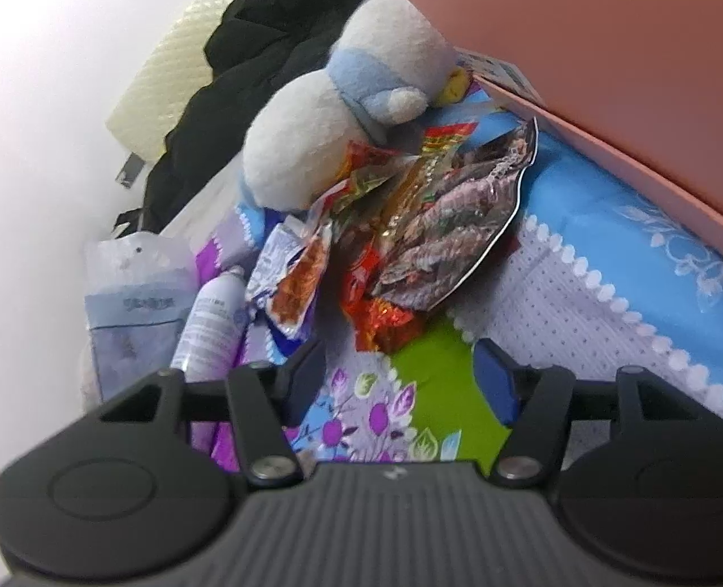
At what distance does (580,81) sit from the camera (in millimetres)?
114

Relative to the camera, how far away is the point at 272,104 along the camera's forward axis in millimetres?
323

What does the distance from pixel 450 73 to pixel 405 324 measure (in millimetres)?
209

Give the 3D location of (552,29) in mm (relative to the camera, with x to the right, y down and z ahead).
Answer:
(57, -79, 99)

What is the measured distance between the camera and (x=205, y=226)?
0.525 m

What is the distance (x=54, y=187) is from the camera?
1648 millimetres

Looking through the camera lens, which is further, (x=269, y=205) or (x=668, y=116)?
(x=269, y=205)

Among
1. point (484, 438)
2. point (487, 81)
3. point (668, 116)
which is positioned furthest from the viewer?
point (487, 81)

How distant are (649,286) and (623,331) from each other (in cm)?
1.9

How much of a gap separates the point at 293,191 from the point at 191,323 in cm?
16.2

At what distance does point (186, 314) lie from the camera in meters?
0.392

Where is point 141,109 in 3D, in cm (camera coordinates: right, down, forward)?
(-99.7, -77.7, 154.3)

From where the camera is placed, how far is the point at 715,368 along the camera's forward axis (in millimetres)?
90

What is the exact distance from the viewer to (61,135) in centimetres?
155.7

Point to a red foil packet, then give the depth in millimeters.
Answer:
(385,321), 218 millimeters

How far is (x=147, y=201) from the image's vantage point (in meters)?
0.693

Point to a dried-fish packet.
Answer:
(447, 214)

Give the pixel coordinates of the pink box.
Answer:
[645,39]

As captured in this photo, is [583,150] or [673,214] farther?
[583,150]

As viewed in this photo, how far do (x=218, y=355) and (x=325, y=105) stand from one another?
0.235 m
